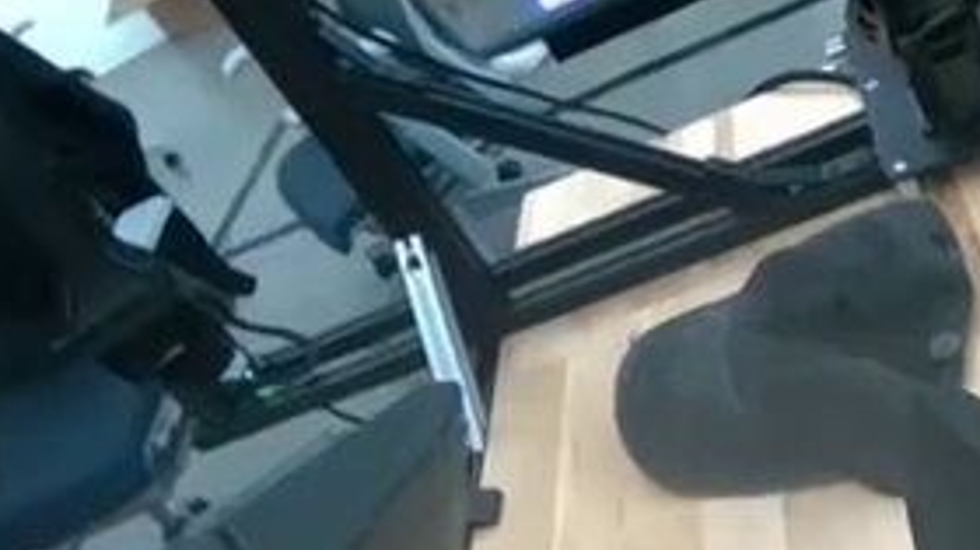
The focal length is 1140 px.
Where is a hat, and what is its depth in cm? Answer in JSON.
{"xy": [764, 387], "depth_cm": 60.4}
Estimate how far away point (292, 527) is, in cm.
7.3
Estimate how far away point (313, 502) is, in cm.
7.7
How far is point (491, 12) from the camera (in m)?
1.192
